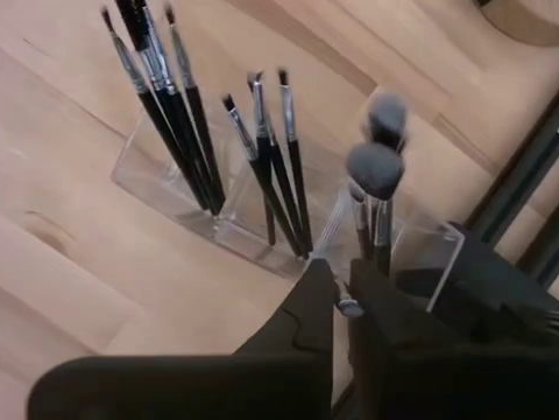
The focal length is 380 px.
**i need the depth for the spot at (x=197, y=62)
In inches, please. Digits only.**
11

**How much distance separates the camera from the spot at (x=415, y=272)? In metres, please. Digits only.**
0.27

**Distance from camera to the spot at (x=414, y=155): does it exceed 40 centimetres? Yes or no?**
no

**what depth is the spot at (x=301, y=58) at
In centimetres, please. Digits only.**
27

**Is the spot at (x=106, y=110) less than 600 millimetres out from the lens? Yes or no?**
yes

